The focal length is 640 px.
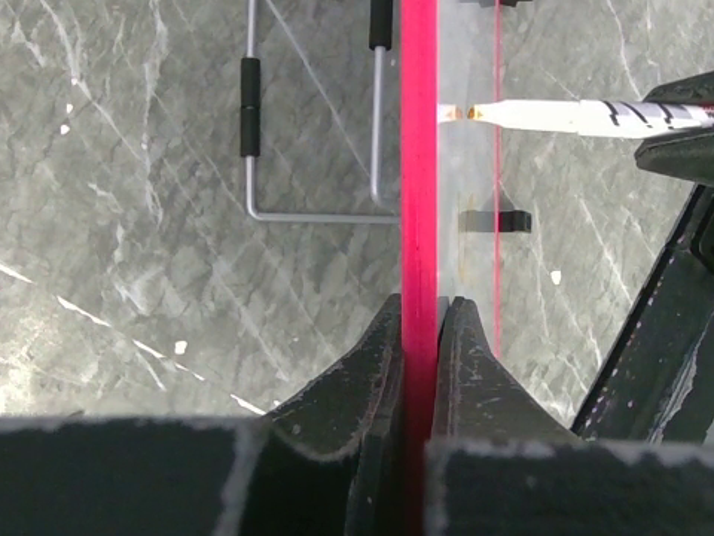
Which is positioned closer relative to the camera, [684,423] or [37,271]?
[37,271]

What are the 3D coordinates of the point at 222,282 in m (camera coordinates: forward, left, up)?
(0.361, 0.070, -0.007)

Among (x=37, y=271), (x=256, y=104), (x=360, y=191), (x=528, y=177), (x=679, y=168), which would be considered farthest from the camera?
(x=528, y=177)

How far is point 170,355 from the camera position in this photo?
354 mm

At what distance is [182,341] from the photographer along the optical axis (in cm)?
35.6

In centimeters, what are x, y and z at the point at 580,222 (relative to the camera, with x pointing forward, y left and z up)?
(44.0, -16.0, 3.2)

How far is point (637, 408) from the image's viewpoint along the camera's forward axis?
0.46 m

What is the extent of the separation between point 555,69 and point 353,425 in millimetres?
406

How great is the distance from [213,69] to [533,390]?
0.29 meters

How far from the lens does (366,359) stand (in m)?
0.10

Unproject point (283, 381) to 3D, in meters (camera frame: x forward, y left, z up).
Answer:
(0.375, 0.039, -0.063)

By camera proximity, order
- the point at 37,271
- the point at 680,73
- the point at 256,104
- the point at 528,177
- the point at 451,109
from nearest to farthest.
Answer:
the point at 451,109 < the point at 37,271 < the point at 256,104 < the point at 528,177 < the point at 680,73

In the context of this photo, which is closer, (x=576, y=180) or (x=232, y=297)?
(x=232, y=297)

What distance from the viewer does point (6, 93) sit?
12.74 inches

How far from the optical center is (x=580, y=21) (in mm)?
431

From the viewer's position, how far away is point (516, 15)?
412 millimetres

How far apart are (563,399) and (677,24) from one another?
30.3cm

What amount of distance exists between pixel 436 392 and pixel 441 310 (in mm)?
26

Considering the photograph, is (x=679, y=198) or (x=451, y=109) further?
(x=679, y=198)

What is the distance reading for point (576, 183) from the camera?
17.20 inches

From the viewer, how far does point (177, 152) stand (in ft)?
1.15

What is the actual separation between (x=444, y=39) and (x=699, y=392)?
0.47 metres

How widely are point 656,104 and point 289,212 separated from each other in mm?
239
